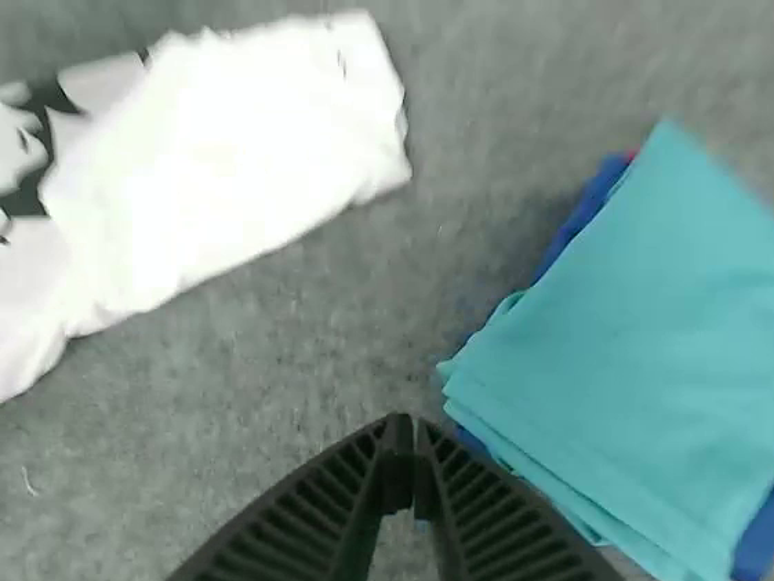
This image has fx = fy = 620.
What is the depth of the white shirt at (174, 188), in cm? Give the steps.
Actual size ≈ 12.2 cm
Endpoints: (103, 59), (221, 274)
Apparent size = √((221 - 103)² + (274 - 59)²) = 245 px
Depth = focal length × actual size / apparent size = 620 × 12.2 / 245 = 30.9 cm
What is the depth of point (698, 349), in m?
0.25
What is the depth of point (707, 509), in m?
0.24
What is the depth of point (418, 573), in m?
0.28
